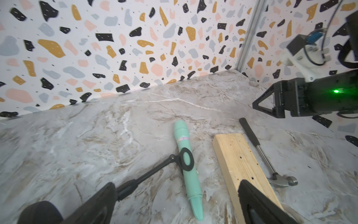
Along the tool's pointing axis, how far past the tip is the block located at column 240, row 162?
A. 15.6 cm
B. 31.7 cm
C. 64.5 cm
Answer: A
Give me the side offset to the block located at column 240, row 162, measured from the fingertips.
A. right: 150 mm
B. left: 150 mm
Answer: A
